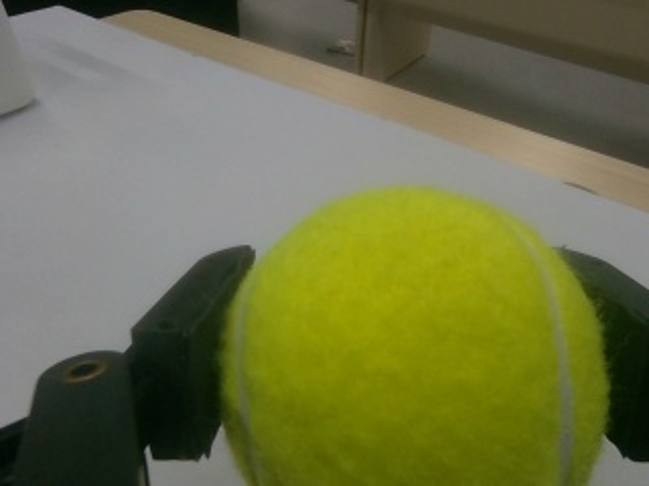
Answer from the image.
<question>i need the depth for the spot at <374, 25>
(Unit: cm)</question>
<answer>159.4</answer>
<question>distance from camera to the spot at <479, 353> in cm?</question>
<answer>5.8</answer>
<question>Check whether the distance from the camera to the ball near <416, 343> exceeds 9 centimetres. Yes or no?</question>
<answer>No</answer>
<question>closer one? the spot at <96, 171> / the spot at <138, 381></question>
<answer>spot at <138, 381></answer>
